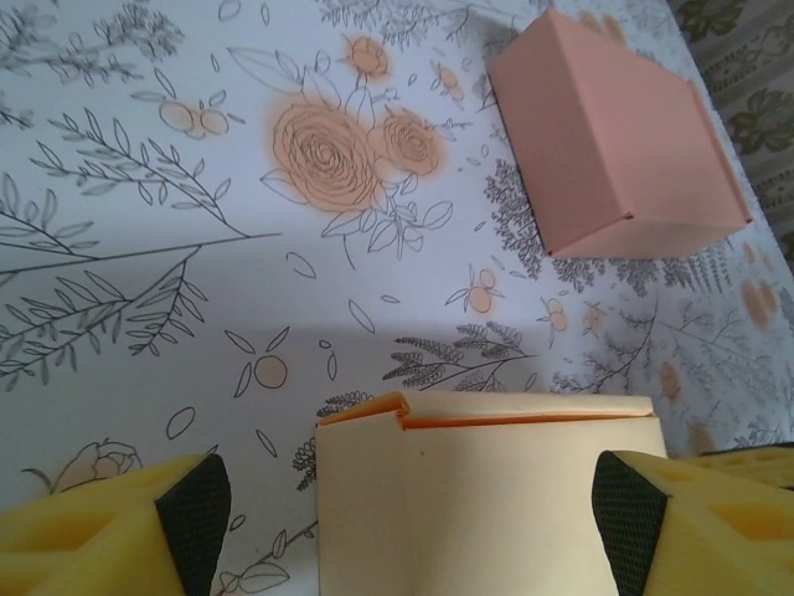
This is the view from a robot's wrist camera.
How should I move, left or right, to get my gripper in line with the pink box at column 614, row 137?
Pretty sure it's right.

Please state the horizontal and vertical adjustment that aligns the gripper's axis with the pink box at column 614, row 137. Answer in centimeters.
Shift 9.1 cm to the right and 4.4 cm up.

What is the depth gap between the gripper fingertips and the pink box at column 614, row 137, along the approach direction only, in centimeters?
15.0 cm ahead.

